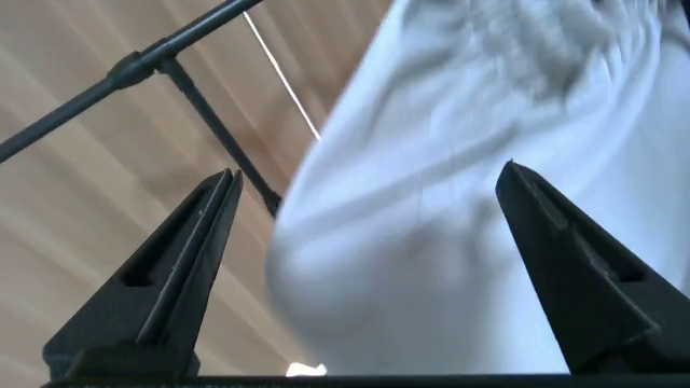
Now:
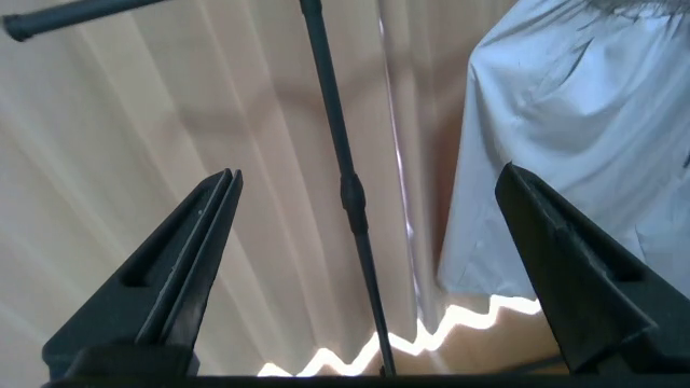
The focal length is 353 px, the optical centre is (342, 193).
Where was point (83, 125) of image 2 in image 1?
[71, 213]
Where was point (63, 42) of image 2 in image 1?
[35, 156]
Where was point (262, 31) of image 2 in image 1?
[183, 99]
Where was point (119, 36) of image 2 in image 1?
[74, 138]
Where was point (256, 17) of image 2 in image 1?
[174, 91]
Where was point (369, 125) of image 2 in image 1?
[297, 143]
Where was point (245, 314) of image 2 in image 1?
[255, 326]
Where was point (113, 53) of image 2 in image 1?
[75, 152]
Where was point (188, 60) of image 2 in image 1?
[133, 140]
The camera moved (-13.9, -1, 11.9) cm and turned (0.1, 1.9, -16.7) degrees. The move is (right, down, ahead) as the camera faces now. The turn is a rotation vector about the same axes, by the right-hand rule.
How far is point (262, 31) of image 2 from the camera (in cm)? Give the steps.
Match in image 1: (183, 99)
Lens distortion: small
With the camera's turn undone = (183, 99) rotated by (-0.1, -1.9, 16.7) degrees = (203, 54)
Parallax in x = 203 − 262 = -59 px
Pixels from centre = 203 − 342 = -139 px
Depth = (focal length × move right − pixels from centre × move ahead) ÷ parallax = (353 × (-13.9) − (-139) × 11.9) ÷ (-59) = (-4906.7 − (-1654.1)) ÷ (-59) = -3252.6 ÷ (-59) = 55.1 cm
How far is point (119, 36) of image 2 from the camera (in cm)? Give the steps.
Match in image 1: (74, 138)
Lens distortion: small
With the camera's turn undone = (74, 138) rotated by (-0.1, -1.9, 16.7) degrees = (83, 59)
Parallax in x = 83 − 119 = -36 px
Pixels from centre = 83 − 342 = -259 px
Depth = (focal length × move right − pixels from centre × move ahead) ÷ parallax = (353 × (-13.9) − (-259) × 11.9) ÷ (-36) = (-4906.7 − (-3082.1)) ÷ (-36) = -1824.6 ÷ (-36) = 50.7 cm
